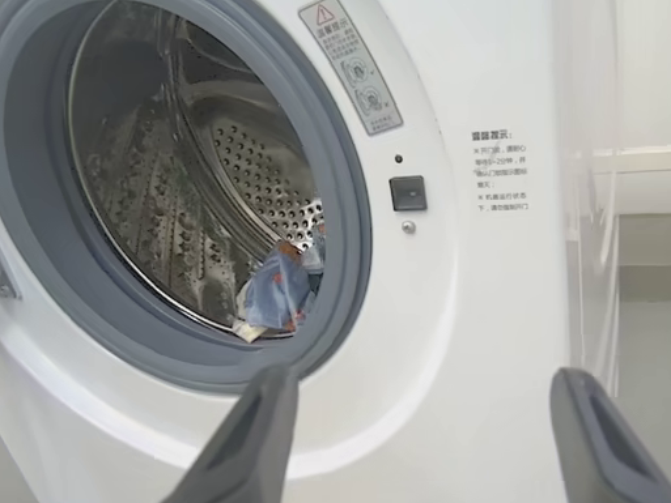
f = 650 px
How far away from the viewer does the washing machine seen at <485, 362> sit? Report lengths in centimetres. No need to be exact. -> around 39cm
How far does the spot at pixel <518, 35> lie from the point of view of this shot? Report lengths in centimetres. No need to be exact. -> around 31cm
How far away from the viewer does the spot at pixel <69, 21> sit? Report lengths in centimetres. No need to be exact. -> around 48cm
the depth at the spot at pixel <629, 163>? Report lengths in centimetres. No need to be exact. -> around 103cm
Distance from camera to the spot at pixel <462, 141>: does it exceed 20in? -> no
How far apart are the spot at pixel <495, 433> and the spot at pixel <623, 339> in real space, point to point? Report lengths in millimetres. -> around 651mm
